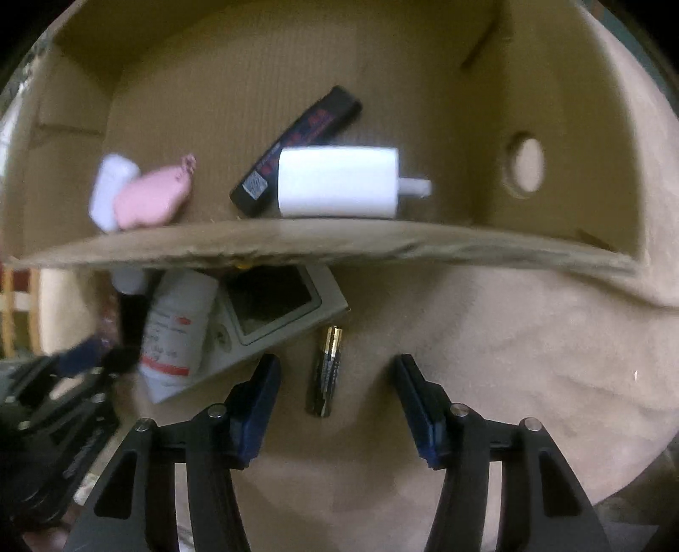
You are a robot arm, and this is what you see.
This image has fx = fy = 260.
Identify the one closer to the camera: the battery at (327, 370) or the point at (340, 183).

point at (340, 183)

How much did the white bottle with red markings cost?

The photo can't tell us what the bottle cost.

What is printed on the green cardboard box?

The cardboard box is brown, not green.

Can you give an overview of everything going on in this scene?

A robot gripper with two dark fingers is reaching over a tan cloth surface where several small items lie. An open cardboard box holds a few objects, including a white block-like item and a pink one. Part of another dark mechanical device is visible at the left edge.

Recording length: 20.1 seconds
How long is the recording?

20.1 seconds

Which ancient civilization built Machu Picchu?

The Inca civilization built Machu Picchu.

